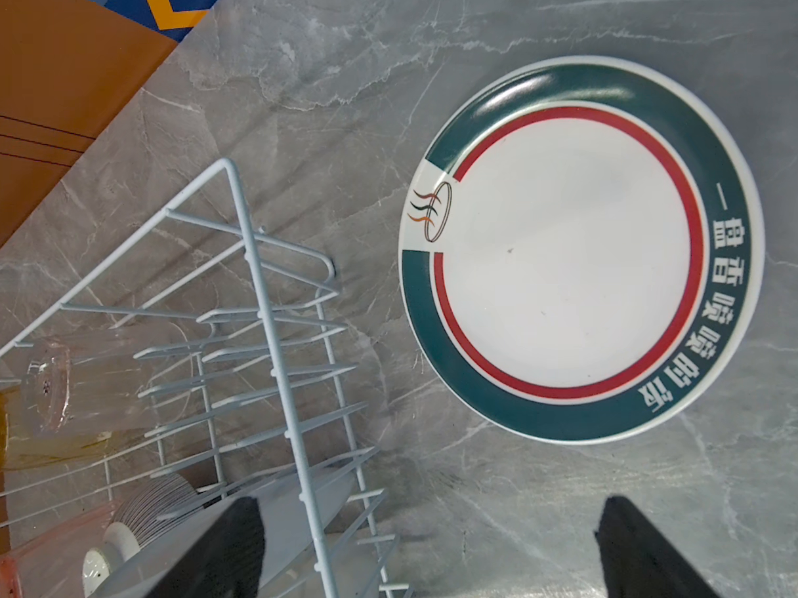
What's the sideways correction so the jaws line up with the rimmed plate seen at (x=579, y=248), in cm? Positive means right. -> +7.8
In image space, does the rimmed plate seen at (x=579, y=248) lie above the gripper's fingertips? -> yes
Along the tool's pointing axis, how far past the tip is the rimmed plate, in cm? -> 15.1
